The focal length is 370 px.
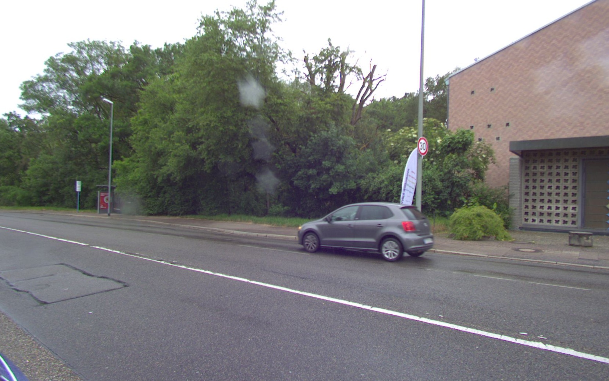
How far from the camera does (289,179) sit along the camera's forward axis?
21.5 metres

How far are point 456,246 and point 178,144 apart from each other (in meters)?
22.7

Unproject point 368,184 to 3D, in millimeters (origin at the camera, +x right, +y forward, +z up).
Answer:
(3313, 19044, 290)

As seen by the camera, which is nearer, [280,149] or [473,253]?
[473,253]

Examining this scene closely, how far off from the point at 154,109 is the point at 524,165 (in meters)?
26.5

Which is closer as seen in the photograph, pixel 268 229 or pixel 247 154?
pixel 268 229

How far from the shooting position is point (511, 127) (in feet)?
69.3

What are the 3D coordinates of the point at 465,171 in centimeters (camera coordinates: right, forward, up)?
(752, 1728, 86)

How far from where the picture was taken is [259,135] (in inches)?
830

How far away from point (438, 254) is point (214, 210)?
21598 millimetres

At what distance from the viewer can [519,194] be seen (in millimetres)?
16735

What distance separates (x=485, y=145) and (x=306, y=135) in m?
10.8

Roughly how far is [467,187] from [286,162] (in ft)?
31.0

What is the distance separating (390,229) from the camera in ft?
29.2

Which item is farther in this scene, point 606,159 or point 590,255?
point 606,159

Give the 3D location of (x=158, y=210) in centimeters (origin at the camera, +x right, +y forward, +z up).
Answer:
(-1274, 3185, -172)

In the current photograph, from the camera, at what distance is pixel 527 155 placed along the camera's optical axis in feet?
57.5

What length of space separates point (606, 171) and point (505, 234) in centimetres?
705

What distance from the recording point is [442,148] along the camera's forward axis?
1846cm

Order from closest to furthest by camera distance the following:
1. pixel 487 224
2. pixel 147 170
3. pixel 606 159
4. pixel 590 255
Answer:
pixel 590 255, pixel 487 224, pixel 606 159, pixel 147 170

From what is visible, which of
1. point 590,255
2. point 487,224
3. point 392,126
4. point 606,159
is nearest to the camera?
point 590,255

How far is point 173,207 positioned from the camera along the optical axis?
31070 mm

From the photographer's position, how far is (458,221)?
8638 millimetres
